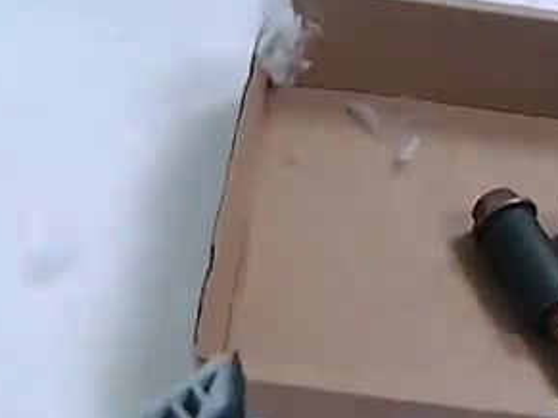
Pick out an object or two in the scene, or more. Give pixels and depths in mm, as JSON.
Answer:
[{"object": "open brown cardboard box", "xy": [486, 46], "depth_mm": 277}]

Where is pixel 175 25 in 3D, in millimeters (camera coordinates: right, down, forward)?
(-38, -68, 322)

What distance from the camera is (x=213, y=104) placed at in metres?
0.30

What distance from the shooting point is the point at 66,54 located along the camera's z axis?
11.98 inches

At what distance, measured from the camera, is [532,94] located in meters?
0.29

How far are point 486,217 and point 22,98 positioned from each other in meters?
0.15

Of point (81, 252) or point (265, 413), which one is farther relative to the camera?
point (81, 252)

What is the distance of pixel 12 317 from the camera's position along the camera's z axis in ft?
0.77

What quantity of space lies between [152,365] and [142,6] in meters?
0.15

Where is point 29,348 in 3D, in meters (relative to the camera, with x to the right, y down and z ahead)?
(-0.066, 0.037, 0.229)

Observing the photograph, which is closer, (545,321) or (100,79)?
(545,321)

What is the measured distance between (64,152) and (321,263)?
9.2 centimetres

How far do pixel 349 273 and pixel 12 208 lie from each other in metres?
0.10

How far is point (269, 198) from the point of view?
0.836ft

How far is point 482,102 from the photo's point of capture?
0.29 metres

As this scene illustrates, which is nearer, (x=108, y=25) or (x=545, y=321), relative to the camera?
(x=545, y=321)

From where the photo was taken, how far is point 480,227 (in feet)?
0.81

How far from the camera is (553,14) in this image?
0.27m
